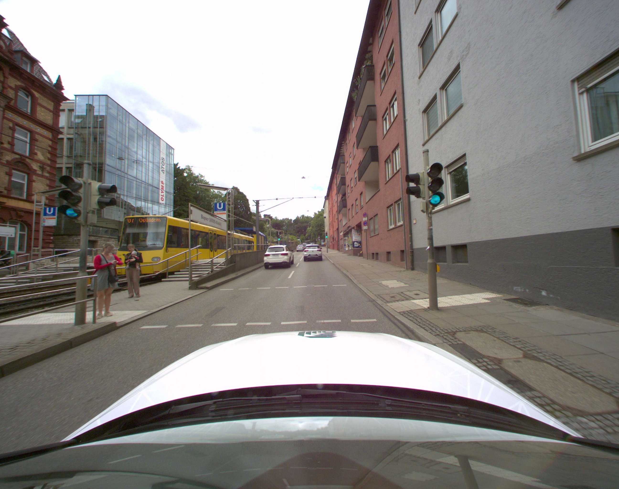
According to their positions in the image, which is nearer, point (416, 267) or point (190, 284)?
point (190, 284)

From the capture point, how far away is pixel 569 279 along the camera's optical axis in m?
4.08

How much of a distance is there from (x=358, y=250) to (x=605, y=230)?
21288 millimetres

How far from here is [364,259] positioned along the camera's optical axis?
18123 mm

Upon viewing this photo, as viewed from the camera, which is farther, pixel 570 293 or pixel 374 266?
pixel 374 266

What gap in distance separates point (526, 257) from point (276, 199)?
1776 centimetres

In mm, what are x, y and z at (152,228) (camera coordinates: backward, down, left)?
(-12383, -753, 8639)

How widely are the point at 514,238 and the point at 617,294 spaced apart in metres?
1.93

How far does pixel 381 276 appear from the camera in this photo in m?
9.78

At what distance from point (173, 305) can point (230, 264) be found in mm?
7005

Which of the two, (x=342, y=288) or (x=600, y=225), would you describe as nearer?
(x=600, y=225)

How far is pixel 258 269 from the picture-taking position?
16.7 m

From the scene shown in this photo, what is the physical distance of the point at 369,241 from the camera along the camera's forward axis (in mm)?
17845

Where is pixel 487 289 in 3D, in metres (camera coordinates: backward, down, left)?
(-5.98, 1.18, -4.48)

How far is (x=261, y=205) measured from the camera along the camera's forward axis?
21.4 meters

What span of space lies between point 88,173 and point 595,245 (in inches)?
370

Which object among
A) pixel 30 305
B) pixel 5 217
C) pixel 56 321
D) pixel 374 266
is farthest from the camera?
pixel 5 217

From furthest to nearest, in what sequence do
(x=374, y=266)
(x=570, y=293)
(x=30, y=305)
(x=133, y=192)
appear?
(x=133, y=192) > (x=374, y=266) > (x=30, y=305) > (x=570, y=293)

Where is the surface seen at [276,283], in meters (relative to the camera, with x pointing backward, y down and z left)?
(-9.93, 1.70, 1.58)

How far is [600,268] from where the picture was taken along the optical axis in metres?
3.65

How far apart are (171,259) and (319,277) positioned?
8109mm

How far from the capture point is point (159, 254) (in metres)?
11.8

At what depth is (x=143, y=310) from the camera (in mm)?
5850
